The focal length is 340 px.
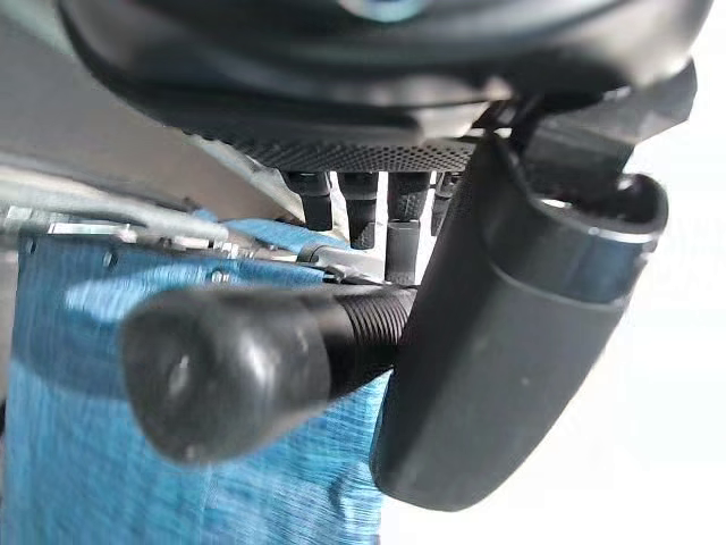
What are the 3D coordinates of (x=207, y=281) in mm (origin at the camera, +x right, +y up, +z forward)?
(-118, 2, 235)

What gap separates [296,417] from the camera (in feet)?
0.209

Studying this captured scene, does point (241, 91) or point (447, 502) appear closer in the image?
point (241, 91)

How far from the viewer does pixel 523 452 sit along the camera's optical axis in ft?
0.244

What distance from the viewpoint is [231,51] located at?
0.044m

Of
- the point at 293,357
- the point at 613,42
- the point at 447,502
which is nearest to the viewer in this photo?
the point at 613,42

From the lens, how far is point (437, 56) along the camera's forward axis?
0.042 metres

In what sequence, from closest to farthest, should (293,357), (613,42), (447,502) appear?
(613,42)
(293,357)
(447,502)

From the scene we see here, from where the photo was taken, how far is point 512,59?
0.042 metres

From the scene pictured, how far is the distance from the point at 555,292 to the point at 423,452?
48 millimetres

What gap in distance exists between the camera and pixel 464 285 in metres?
0.061

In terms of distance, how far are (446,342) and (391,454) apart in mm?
38

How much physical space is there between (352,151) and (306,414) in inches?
2.31

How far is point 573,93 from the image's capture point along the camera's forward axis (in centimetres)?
5.0

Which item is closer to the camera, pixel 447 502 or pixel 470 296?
pixel 470 296

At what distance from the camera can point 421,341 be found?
0.235ft

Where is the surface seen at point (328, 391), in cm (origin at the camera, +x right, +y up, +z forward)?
(-1.1, -2.2, 7.1)

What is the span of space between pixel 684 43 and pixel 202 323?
0.076 metres

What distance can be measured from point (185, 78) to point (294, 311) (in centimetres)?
4.1

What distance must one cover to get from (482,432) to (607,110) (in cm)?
6.1

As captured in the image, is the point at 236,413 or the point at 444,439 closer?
the point at 236,413

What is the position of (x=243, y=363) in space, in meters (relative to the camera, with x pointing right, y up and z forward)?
(-0.021, -0.012, 0.053)

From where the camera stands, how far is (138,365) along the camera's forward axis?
0.057 metres
